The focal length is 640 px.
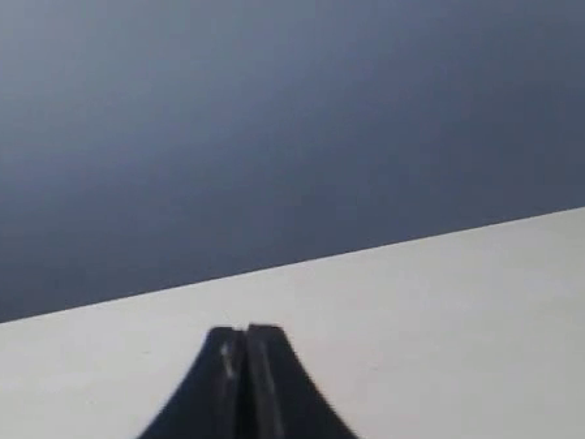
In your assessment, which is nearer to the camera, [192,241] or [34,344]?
[34,344]

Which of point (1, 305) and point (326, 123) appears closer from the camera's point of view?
point (326, 123)

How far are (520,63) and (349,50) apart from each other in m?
0.242

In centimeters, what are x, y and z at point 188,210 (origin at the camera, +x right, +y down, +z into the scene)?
(-16.7, -1.5, 101.9)

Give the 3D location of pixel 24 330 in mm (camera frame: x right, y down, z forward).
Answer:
(-340, 141, 803)

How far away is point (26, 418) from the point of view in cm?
64.6

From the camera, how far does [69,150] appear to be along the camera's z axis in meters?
0.973

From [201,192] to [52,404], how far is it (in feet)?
1.421

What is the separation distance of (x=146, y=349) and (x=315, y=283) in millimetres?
203

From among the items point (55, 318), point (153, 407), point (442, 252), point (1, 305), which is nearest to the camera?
point (153, 407)

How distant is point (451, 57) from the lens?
927 millimetres

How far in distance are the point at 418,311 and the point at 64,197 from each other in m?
0.619

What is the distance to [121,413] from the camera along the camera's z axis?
2.030 feet

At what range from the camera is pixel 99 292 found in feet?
3.544

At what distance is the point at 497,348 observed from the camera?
58.1cm

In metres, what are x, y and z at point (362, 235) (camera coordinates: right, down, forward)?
(0.113, 0.025, 1.048)

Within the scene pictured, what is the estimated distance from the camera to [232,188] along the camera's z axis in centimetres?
100.4

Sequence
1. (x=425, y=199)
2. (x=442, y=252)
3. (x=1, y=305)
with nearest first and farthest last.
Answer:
(x=442, y=252), (x=425, y=199), (x=1, y=305)

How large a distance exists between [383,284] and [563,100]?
1.504ft

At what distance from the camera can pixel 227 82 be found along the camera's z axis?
931 millimetres

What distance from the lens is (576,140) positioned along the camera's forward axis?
989 millimetres

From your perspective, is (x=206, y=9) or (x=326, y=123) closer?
(x=206, y=9)

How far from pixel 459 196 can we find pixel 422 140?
0.113 m
